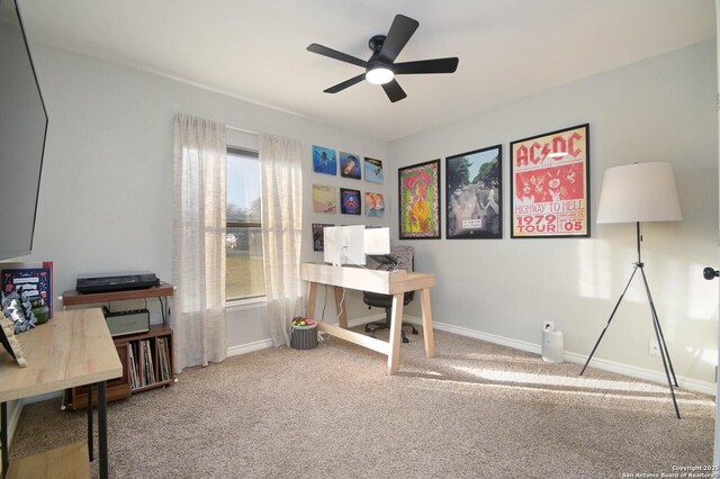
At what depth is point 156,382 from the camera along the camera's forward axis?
2328 millimetres

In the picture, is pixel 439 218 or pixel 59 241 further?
pixel 439 218

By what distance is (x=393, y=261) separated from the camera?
3182mm

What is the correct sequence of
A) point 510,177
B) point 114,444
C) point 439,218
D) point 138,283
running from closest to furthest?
point 114,444 → point 138,283 → point 510,177 → point 439,218

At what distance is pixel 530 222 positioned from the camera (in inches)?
123

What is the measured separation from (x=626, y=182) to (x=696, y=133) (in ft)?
2.17

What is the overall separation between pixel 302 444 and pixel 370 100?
2.92 metres

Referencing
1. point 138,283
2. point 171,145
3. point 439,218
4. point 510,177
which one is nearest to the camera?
point 138,283

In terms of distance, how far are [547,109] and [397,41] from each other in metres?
1.90

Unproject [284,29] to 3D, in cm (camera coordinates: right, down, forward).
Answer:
(-51, -141, 213)

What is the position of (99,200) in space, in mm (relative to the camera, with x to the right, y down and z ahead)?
(-1988, -296, 2422)

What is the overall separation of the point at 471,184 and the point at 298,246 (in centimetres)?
204

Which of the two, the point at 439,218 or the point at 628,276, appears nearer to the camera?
the point at 628,276

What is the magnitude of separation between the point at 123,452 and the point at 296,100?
3.00 meters

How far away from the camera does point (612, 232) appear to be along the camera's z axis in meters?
2.65

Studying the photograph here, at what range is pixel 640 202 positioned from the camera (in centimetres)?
215

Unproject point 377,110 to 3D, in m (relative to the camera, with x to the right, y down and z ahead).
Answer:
(0.19, -1.39, 3.42)

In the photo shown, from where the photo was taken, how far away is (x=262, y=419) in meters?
1.96

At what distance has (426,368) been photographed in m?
2.74

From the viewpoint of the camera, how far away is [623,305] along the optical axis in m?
2.60

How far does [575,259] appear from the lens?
9.34 feet

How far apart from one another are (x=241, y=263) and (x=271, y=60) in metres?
1.87
